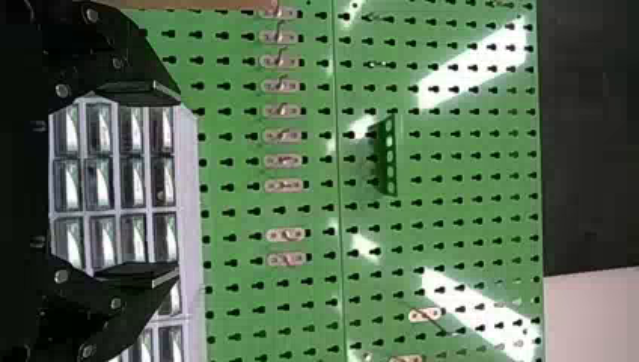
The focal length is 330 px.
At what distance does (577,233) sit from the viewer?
1.015 meters

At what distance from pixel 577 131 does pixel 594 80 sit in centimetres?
20.8

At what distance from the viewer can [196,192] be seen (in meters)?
0.677

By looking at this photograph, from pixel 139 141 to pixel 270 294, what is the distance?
426mm

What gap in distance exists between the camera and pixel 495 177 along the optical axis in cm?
84.1

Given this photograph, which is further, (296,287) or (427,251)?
(427,251)

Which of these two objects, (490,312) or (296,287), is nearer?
(296,287)

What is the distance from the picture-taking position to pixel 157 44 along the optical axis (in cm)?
69.1

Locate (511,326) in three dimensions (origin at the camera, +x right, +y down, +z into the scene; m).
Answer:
(0.502, 0.377, 0.850)

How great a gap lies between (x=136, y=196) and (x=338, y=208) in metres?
0.415

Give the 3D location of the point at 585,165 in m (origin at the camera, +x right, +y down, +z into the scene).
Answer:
(0.923, -0.066, 1.124)

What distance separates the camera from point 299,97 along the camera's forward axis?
0.742 m

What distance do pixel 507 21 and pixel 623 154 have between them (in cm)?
78.3

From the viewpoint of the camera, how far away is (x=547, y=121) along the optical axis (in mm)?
1108

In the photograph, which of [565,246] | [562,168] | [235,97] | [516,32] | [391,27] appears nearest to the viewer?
[235,97]

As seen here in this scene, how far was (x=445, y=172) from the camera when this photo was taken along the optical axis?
806 millimetres

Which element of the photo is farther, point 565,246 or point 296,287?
point 565,246

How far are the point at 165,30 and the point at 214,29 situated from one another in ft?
0.341

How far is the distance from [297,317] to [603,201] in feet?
3.758

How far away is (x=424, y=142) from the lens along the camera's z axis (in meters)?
0.795

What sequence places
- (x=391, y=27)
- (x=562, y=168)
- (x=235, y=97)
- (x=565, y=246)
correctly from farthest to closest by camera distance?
(x=562, y=168), (x=565, y=246), (x=391, y=27), (x=235, y=97)

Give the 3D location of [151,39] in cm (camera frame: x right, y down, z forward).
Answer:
(-36.1, -30.7, 68.6)

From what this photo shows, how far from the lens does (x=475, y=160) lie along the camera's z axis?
81.9cm
